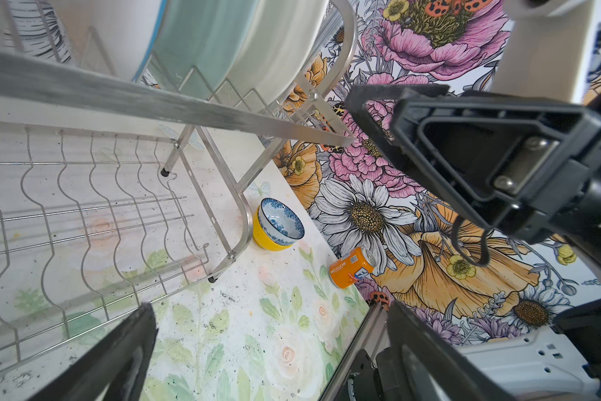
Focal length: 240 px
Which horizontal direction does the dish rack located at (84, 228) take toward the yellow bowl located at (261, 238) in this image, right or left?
right
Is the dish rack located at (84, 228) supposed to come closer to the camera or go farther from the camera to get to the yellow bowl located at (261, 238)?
farther
